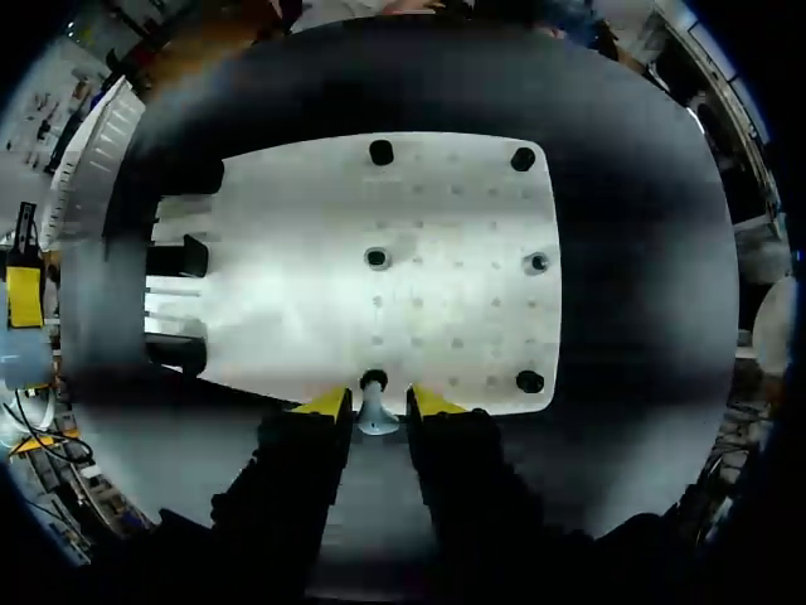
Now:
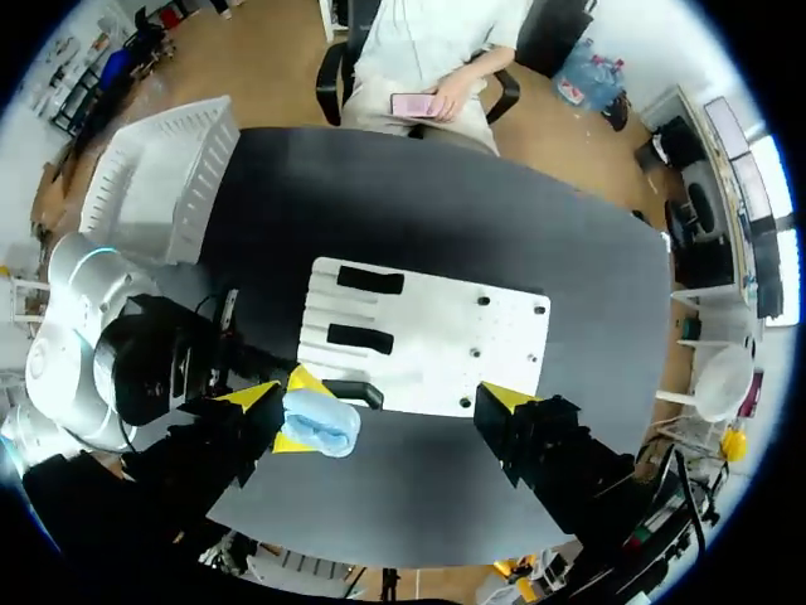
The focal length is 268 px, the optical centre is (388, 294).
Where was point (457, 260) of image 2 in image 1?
[334, 116]
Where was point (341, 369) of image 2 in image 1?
[179, 321]
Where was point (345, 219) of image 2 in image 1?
[202, 131]
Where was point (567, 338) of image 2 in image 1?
[598, 223]
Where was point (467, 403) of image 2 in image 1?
[372, 379]
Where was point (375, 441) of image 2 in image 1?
[242, 445]
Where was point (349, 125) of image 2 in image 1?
hidden
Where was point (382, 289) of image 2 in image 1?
[202, 180]
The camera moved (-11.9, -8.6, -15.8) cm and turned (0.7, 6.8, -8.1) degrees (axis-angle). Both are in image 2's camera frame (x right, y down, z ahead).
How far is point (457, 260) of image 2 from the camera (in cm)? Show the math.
In image 1: (334, 116)
Lens distortion: too large to triangulate
Depth ≈ 30.7 cm
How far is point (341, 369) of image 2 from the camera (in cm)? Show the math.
In image 1: (179, 321)
Lens distortion: too large to triangulate
Depth ≈ 28.9 cm
